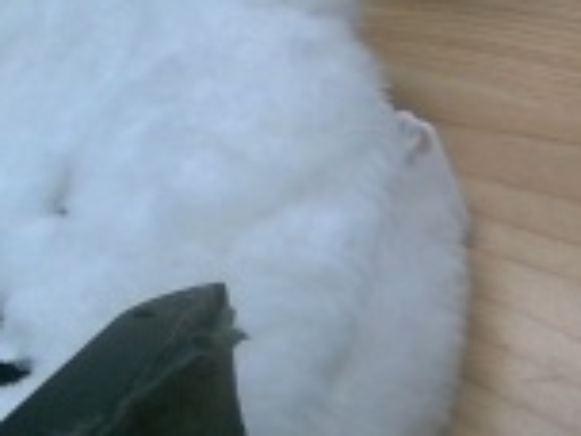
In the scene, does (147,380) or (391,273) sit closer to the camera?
(147,380)

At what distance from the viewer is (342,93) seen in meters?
0.129

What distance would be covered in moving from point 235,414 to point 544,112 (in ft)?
0.290

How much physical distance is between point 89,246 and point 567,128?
0.270 ft

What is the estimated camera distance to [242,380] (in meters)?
0.113

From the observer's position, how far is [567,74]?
0.500 feet

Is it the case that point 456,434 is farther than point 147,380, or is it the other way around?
point 456,434

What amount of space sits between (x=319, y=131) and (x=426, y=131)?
2.2 centimetres

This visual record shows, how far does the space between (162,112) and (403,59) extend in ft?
0.197

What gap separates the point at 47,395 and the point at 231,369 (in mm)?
20

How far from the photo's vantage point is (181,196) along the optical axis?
12.8 centimetres

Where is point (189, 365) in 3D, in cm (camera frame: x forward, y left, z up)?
(8.1, 0.9, -1.4)

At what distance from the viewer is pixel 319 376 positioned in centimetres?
11.2

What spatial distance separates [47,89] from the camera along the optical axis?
6.10 inches

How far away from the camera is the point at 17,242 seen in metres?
0.144

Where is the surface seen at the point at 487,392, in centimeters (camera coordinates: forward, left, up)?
(12.3, -3.0, -2.7)

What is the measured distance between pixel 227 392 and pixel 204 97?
5.6 cm

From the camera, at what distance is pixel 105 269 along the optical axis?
0.132m

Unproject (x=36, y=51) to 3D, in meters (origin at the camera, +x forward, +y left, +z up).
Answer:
(0.160, 0.042, 0.028)

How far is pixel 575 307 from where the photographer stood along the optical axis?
12.4 cm
